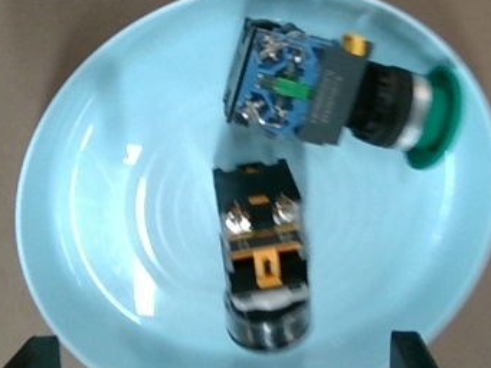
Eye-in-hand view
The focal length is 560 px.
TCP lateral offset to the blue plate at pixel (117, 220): 1.9 inches to the left
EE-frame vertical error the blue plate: 0.9 inches up
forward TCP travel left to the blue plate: 2.3 inches
